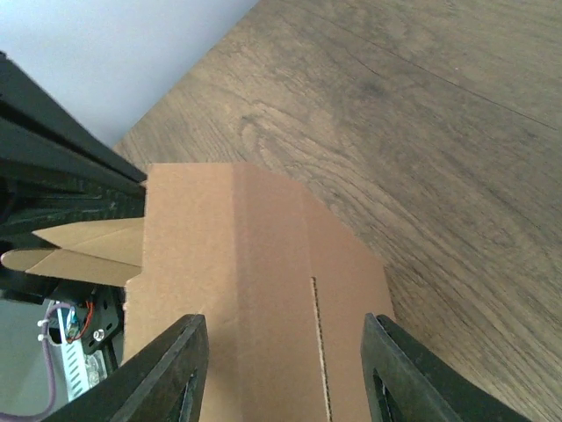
1. Figure out whether pixel (367, 222) or pixel (35, 137) is nearer the camera.
pixel (35, 137)
2. Figure out whether pixel (255, 26) or pixel (200, 374) is nearer the camera.
pixel (200, 374)
3. Figure out whether pixel (480, 361) or pixel (182, 236) is nearer the camera.
pixel (182, 236)
4. Distance from pixel (367, 26) to pixel (480, 361), in centimeters? Leave out the unit.
41.8
5. how far is it pixel (367, 222) to pixel (35, 137)
(in centimeters) Leave out the unit.
29.2
6. please estimate depth for pixel (367, 26)
(in centimeters) Leave out the unit.
46.1
7. Measure the straight-line distance from pixel (200, 374) to pixel (255, 26). (in centimeters) Leave out the unit.
61.1
